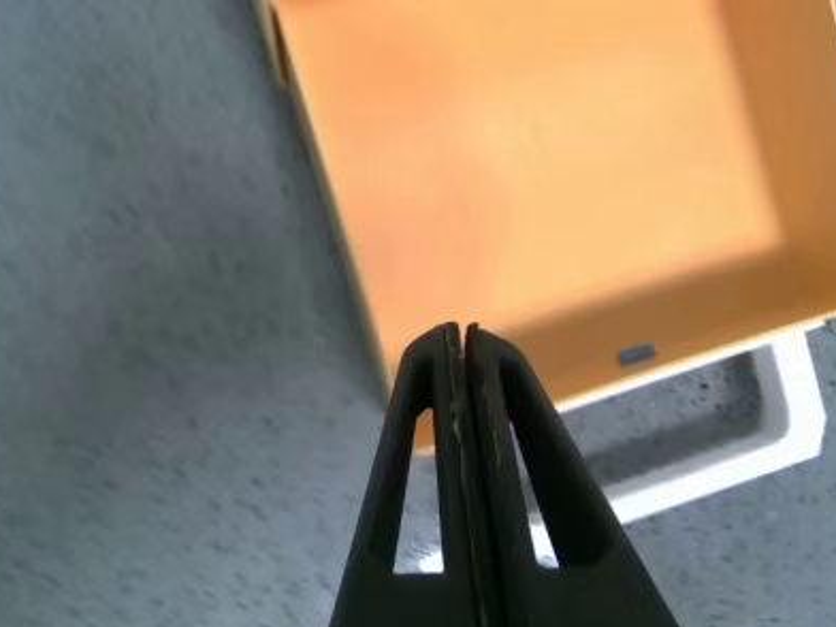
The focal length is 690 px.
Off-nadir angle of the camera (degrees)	8
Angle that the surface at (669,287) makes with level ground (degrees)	5
